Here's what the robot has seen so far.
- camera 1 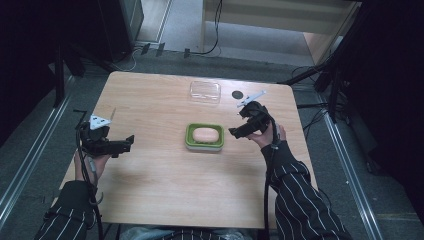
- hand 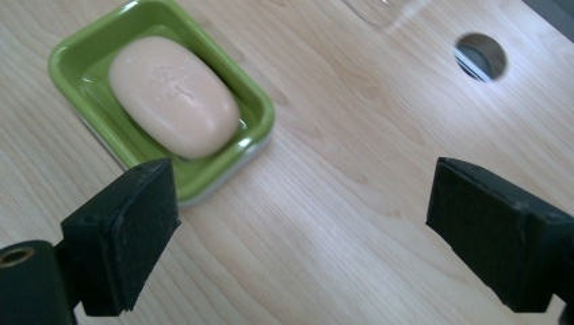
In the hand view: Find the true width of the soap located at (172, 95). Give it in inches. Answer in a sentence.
The real-world width of the soap located at (172, 95) is close to 2.2 inches.

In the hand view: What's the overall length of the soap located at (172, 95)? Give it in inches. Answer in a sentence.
The estimated length of the soap located at (172, 95) is 3.5 inches.

